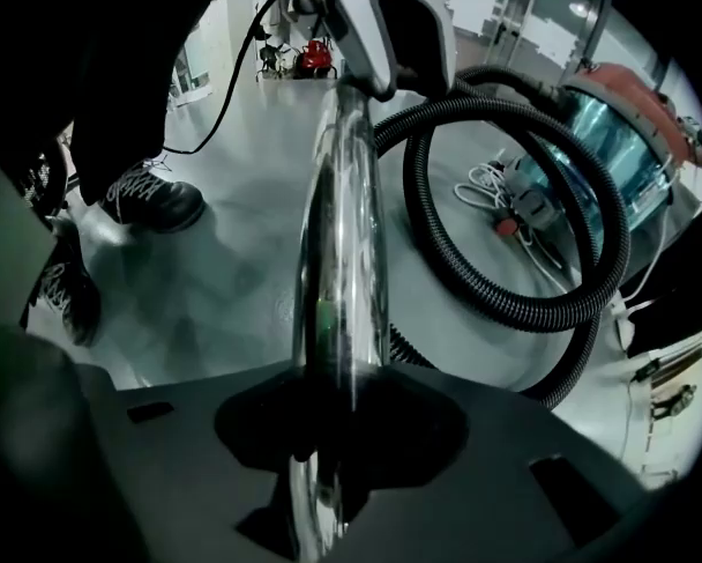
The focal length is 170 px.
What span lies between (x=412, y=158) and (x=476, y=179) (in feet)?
0.947

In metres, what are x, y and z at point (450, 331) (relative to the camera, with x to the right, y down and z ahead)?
(0.123, 0.062, 0.197)

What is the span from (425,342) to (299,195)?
29.5cm

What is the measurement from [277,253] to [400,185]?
271mm

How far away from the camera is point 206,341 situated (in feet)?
0.529

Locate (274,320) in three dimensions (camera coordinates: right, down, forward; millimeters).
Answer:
(-86, 45, 183)

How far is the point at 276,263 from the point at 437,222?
0.218 metres

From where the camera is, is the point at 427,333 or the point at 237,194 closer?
the point at 427,333

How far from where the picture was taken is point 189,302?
0.178 m

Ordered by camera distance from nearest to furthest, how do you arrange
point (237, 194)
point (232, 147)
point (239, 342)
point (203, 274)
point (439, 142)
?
point (239, 342)
point (203, 274)
point (237, 194)
point (232, 147)
point (439, 142)

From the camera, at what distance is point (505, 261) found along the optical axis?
0.849ft

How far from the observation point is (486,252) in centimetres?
26.2

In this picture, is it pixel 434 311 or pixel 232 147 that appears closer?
pixel 434 311

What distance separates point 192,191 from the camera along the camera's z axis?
0.235 metres

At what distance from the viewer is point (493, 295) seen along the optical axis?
0.174m

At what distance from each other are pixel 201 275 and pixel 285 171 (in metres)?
0.259

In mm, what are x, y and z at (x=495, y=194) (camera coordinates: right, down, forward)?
(360, -209, 333)

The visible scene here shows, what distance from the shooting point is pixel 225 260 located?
0.688 feet

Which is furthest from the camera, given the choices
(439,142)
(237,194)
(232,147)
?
(439,142)

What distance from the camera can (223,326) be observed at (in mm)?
172

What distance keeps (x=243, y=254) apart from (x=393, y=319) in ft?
0.703

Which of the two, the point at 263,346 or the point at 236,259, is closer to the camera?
the point at 263,346

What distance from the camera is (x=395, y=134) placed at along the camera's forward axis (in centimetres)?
18.9
